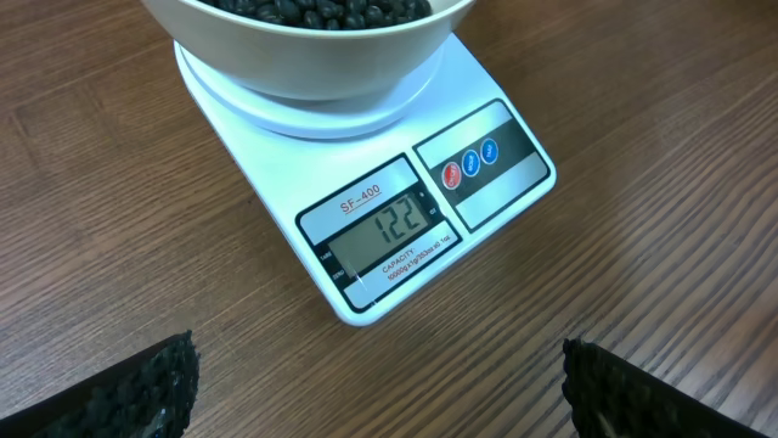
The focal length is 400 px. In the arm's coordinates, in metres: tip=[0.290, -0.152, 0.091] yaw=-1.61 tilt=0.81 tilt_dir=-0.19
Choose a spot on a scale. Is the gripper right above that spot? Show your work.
Scale: pixel (401, 231)
Going straight down, the gripper lands at: (354, 360)
Offset right in the image ≈ 0.020 m
Offset up in the image ≈ 0.062 m
Image right, in the arm's axes = (cos(yaw), sin(yaw)) = (cos(-1.61), sin(-1.61)) = (-0.039, -0.999)
Image up, in the arm's axes = (-sin(yaw), cos(yaw)) = (0.999, -0.039)
Move = offset right × image right + offset up × image up = 0.020 × (-0.039, -0.999) + 0.062 × (0.999, -0.039) = (0.061, -0.022) m
Goal = tip + move = (0.290, -0.152) + (0.061, -0.022) = (0.351, -0.174) m
Length of the move = √(0.061² + (-0.022)²) = 0.065 m
Lined up (within 0.02 m)? 0.065 ≥ 0.02, so no
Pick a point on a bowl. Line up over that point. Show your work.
Bowl: pixel (305, 50)
Going straight down, the gripper lands at: (354, 360)
Offset right in the image ≈ -0.028 m
Offset up in the image ≈ 0.096 m
Image right, in the arm's axes = (cos(yaw), sin(yaw)) = (cos(-1.61), sin(-1.61)) = (-0.039, -0.999)
Image up, in the arm's axes = (-sin(yaw), cos(yaw)) = (0.999, -0.039)
Move = offset right × image right + offset up × image up = -0.028 × (-0.039, -0.999) + 0.096 × (0.999, -0.039) = (0.097, 0.024) m
Goal = tip + move = (0.290, -0.152) + (0.097, 0.024) = (0.387, -0.128) m
Length of the move = √(0.097² + 0.024²) = 0.100 m
Lined up before moving (within 0.02 m)? 0.100 ≥ 0.02, so no
